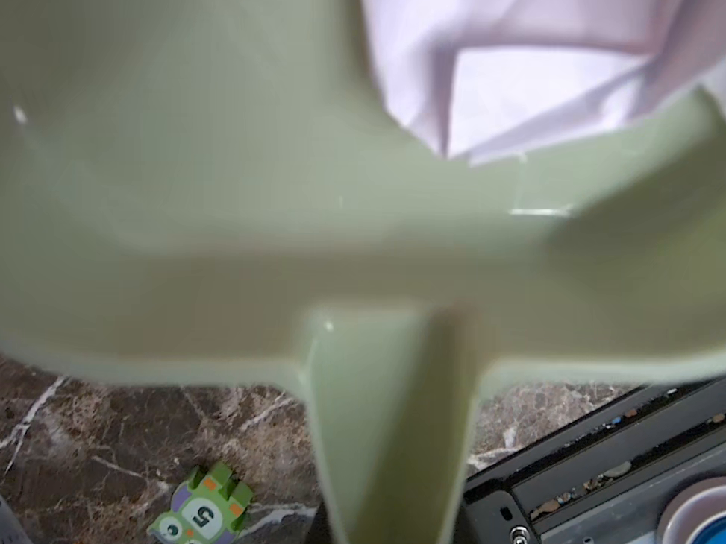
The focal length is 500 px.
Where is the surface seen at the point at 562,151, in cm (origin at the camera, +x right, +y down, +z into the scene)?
(3.1, -1.8, 7.5)

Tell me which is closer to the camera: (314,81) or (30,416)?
(314,81)

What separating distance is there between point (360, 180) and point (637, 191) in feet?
0.143

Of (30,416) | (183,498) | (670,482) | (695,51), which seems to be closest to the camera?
(695,51)

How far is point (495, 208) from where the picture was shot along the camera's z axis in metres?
0.080

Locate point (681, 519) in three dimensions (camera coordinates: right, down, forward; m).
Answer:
(0.212, 0.153, 0.332)

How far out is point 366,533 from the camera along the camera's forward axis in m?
0.073

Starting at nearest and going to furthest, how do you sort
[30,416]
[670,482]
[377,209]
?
[377,209], [670,482], [30,416]

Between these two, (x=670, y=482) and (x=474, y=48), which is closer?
(x=474, y=48)

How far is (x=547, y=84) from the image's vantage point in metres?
0.068

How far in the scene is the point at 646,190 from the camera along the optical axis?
7.4 cm

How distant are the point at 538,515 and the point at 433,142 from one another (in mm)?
363

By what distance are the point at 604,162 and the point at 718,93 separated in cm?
1.7

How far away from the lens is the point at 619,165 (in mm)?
74

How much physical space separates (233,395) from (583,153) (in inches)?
13.76

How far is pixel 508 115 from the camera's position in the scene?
0.234ft

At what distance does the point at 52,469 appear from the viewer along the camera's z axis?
42.0 cm

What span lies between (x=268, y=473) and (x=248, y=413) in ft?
0.152

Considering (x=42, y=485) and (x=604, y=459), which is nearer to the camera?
(x=604, y=459)

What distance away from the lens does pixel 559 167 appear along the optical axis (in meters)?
0.076

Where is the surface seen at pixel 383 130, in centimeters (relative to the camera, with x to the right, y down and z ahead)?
(0.3, -2.1, 7.9)

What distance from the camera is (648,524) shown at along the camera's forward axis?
350 mm

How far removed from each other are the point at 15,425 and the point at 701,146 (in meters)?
0.488
